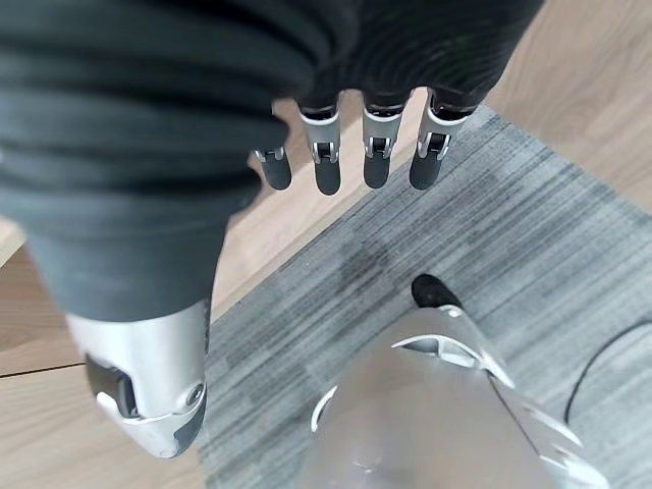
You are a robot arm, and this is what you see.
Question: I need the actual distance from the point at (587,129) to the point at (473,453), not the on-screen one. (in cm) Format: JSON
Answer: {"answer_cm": 55}

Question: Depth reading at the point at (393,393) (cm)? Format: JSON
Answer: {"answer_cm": 19}

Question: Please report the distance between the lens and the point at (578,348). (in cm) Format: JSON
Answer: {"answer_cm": 55}

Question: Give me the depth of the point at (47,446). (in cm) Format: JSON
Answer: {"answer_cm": 41}

